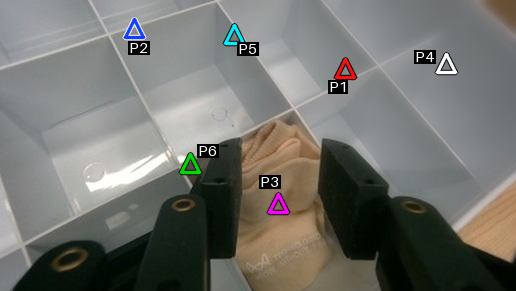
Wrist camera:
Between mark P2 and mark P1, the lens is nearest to mark P2.
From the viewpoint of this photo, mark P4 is 18.2 cm away.
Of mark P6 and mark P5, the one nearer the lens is mark P6.
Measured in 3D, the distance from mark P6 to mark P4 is 17.8 cm.
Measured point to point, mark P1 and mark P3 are 10.1 cm apart.
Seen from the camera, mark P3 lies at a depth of 13.7 cm.
